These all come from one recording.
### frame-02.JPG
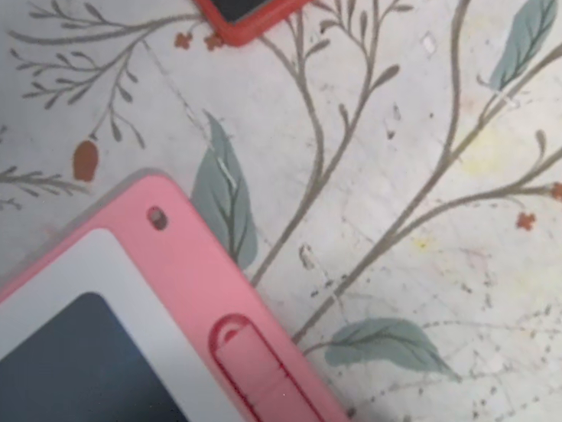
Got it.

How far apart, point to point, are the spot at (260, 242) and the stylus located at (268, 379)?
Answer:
0.026 m
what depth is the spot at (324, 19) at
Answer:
0.115 m
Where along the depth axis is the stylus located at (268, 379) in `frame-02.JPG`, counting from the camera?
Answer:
0.103 m
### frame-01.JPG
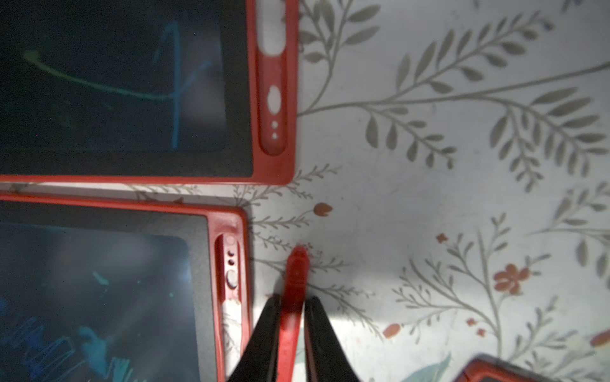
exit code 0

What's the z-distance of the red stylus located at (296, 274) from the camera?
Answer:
0.089 m
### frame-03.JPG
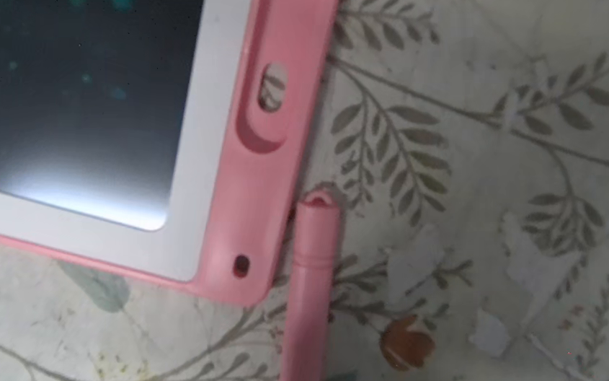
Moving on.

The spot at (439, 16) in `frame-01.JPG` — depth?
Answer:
0.067 m
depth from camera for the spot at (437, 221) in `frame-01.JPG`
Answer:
0.082 m
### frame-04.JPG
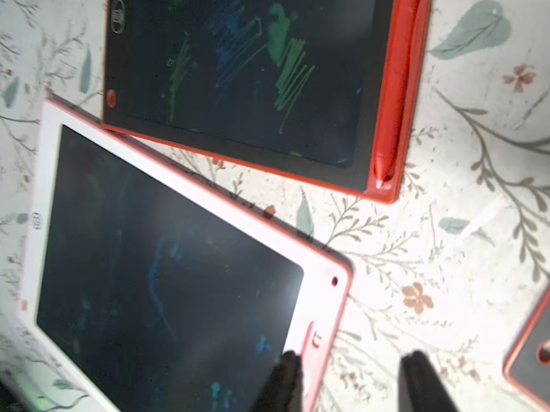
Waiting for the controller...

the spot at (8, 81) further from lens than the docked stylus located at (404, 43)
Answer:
Yes
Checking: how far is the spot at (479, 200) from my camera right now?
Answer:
0.150 m
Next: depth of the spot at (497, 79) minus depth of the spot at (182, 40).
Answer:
-0.102 m
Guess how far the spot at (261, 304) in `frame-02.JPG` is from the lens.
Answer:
0.105 m
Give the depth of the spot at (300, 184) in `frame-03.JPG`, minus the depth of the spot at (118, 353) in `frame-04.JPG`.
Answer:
-0.213 m
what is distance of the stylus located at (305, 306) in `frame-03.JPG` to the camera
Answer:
0.104 m
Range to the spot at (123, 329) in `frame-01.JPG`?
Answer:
0.102 m
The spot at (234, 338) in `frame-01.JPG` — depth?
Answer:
0.102 m
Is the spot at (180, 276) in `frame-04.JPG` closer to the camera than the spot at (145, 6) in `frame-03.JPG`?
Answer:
No
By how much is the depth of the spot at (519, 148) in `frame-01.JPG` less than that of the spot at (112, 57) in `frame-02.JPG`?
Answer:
0.043 m
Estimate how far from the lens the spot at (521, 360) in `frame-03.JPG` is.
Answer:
0.110 m
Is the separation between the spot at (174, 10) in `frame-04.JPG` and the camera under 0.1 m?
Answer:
No
